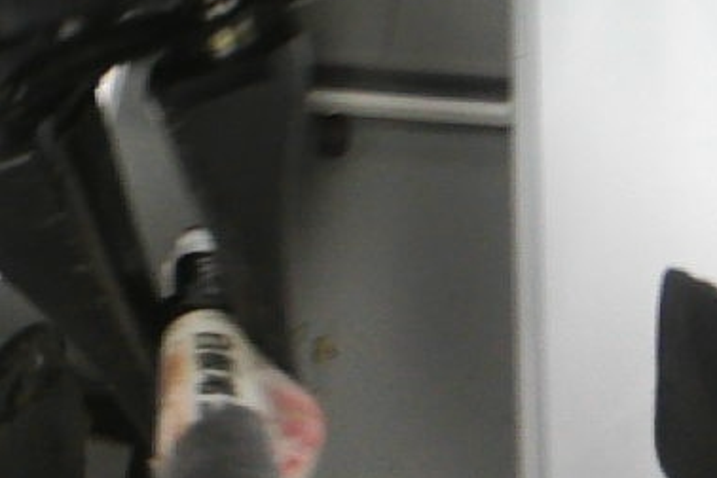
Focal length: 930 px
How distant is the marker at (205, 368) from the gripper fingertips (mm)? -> 42 millimetres
